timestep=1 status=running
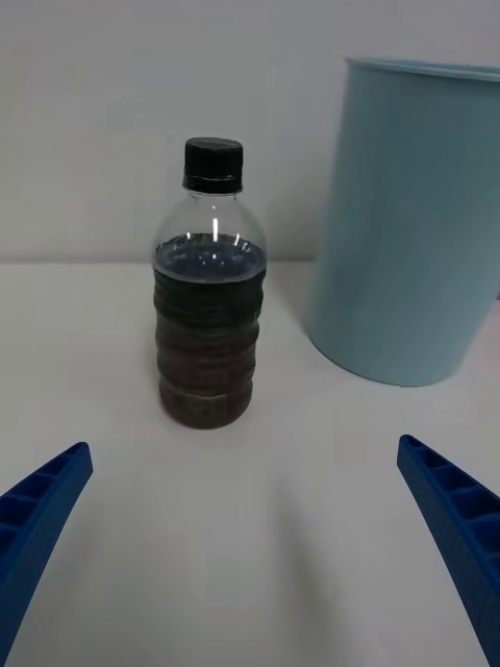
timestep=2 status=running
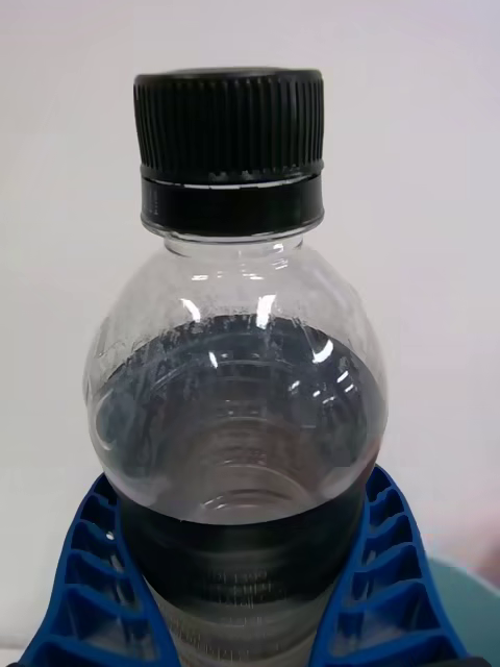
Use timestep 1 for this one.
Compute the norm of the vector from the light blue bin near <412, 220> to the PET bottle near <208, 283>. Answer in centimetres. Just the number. 14.0
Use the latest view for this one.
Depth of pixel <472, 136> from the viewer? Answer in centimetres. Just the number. 36.7
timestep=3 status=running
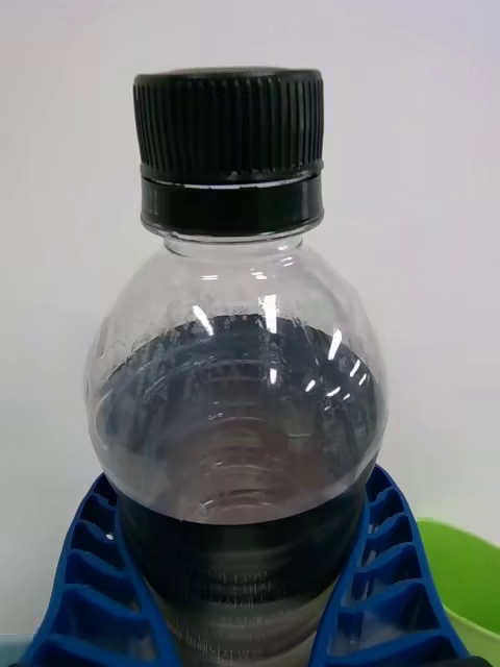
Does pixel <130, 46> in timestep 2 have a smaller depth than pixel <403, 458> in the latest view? Yes
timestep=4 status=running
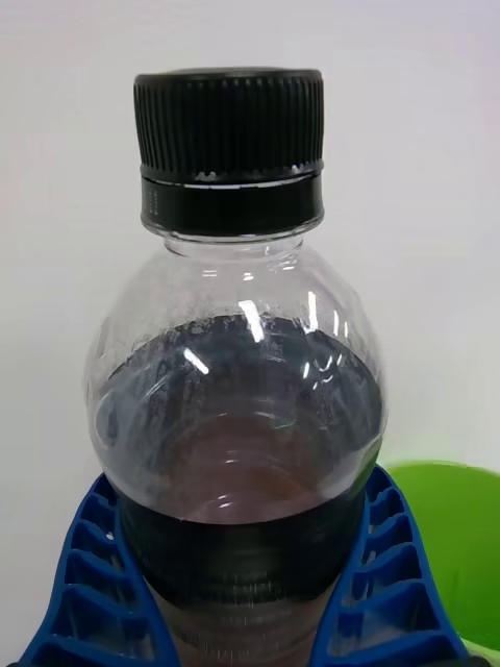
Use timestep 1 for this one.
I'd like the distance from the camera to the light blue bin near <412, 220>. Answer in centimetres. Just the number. 26.1
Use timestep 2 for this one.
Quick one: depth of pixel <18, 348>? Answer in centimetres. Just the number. 37.1
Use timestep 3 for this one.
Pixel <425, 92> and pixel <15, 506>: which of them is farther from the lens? pixel <425, 92>
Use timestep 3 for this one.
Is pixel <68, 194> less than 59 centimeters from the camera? Yes
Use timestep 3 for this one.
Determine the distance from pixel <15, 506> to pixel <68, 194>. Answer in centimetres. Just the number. 22.9
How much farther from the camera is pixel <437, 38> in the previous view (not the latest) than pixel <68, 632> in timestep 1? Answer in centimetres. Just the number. 16.9
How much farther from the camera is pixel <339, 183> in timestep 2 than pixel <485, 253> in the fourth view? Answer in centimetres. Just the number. 5.4
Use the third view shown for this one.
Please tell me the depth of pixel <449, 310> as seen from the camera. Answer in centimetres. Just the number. 41.4
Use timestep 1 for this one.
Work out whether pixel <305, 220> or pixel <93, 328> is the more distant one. pixel <305, 220>
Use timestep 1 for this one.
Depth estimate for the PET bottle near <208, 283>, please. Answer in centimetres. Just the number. 22.0
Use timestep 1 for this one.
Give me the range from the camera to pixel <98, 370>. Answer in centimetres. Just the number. 33.0
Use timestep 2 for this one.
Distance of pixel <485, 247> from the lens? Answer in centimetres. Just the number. 38.7
